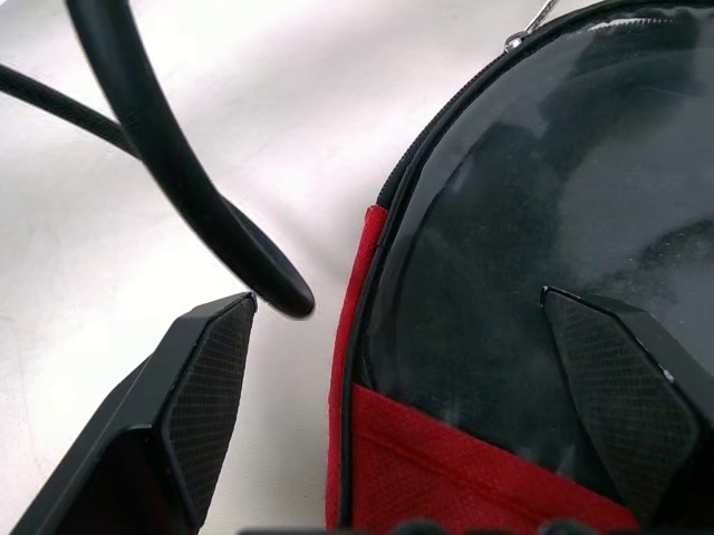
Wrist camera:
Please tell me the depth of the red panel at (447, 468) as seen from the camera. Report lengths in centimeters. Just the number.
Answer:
8.6
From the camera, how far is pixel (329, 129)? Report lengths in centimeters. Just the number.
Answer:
17.4
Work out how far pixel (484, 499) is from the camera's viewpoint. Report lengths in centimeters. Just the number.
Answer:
8.5
